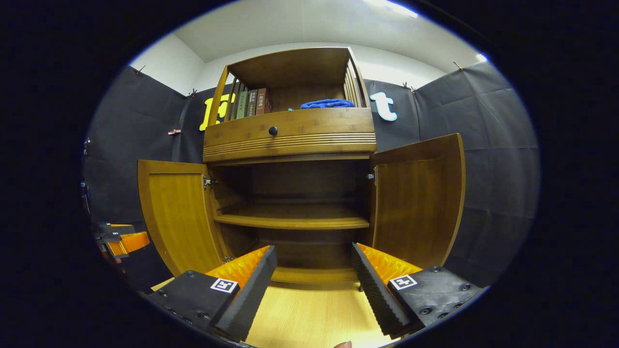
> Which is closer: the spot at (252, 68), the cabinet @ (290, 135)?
the cabinet @ (290, 135)
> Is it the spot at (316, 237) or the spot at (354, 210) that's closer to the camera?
the spot at (354, 210)
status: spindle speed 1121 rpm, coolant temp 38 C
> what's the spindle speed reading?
The spindle speed is 1121 rpm.
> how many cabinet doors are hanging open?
Two doors are open.
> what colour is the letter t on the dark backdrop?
White or very pale blue
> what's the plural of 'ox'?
Oxen
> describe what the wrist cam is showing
A wooden cupboard stands with both lower doors open and its shelves bare, with books and something blue in the open section on top, dark fabric behind it and the gripper's jaws in front.
